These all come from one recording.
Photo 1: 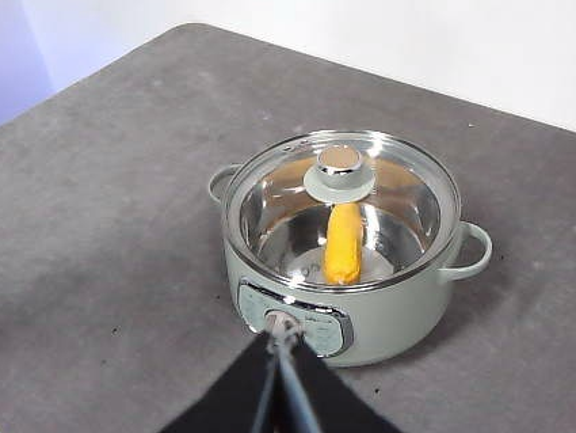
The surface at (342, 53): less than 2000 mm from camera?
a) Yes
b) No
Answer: a) Yes
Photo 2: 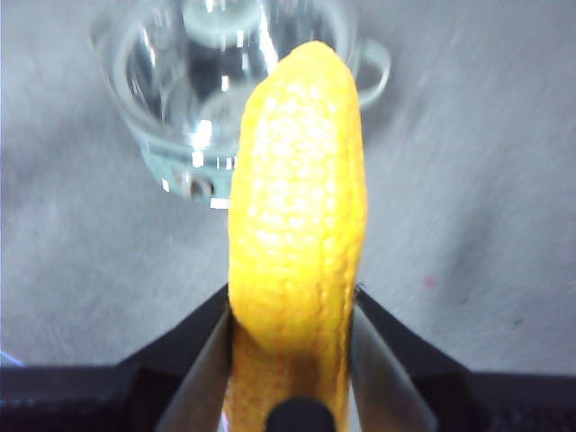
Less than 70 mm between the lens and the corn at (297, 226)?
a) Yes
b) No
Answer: b) No
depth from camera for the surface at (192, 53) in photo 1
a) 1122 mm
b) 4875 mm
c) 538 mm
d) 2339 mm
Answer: a) 1122 mm
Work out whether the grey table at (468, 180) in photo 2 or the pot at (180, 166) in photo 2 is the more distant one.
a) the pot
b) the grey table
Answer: b) the grey table
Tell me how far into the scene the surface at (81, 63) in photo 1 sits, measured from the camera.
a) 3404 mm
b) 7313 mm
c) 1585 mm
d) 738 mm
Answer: c) 1585 mm
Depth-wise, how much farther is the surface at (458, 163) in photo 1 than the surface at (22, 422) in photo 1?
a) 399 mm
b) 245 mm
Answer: b) 245 mm
